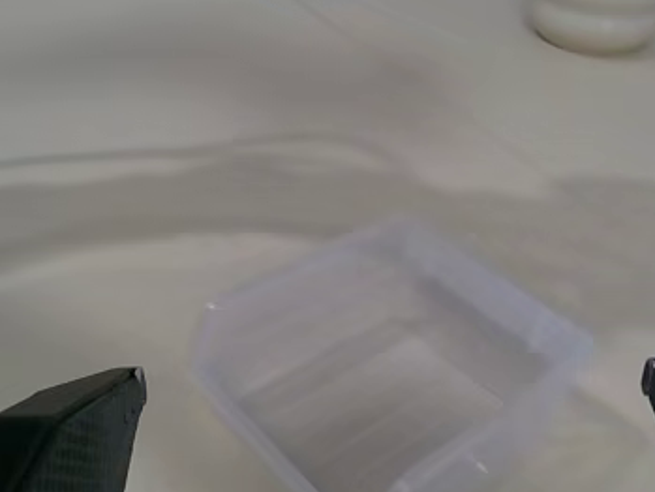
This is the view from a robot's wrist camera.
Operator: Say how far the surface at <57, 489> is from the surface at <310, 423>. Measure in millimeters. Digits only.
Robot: 192
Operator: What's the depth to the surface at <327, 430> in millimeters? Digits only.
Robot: 254
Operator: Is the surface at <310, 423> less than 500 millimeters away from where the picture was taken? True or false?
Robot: True.
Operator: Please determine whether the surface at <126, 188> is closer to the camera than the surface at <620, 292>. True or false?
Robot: False.
